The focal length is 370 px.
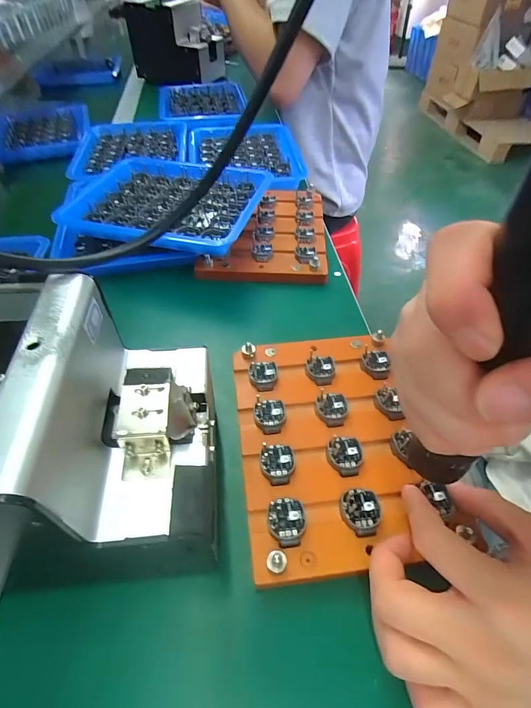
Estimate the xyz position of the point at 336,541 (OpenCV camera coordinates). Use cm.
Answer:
(4.6, 12.1, 24.2)

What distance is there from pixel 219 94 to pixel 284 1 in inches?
10.37

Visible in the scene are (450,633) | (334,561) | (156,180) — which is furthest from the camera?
(156,180)

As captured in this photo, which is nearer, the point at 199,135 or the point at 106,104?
the point at 199,135

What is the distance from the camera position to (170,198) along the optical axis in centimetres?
45.8

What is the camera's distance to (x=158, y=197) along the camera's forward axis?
1.510 feet

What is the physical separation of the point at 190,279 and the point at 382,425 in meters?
0.26

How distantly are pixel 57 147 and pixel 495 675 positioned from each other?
85.5cm

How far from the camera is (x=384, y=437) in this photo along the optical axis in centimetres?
28.7

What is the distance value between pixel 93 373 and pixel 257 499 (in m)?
0.14

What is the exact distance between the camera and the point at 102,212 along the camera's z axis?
1.448 feet

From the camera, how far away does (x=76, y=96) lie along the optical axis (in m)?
1.04

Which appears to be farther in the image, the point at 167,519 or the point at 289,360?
the point at 289,360

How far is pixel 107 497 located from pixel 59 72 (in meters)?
1.26

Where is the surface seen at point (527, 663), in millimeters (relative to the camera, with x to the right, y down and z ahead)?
(119, 140, 170)

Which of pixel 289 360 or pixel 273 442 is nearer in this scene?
pixel 273 442

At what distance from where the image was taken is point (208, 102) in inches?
32.40

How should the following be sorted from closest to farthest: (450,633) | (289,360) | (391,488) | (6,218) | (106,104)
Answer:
(450,633) → (391,488) → (289,360) → (106,104) → (6,218)

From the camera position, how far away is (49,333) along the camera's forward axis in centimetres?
17.4

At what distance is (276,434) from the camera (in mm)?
288

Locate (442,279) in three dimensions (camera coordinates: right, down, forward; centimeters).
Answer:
(5.8, -2.4, 12.2)

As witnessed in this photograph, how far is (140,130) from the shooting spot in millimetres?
668

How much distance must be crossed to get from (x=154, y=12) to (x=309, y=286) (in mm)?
799
